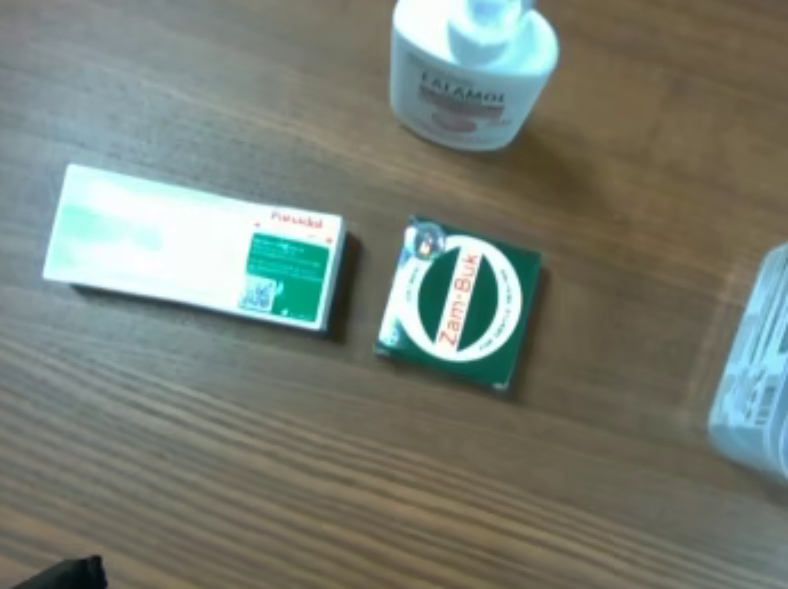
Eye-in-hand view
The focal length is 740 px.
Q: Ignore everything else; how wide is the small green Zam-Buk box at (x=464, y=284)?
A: roughly 6.2 cm
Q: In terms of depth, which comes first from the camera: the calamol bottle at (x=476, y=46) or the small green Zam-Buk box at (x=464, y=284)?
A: The calamol bottle, it seems.
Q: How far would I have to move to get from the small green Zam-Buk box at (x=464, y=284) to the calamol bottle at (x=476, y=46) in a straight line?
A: Close to 10.7 cm.
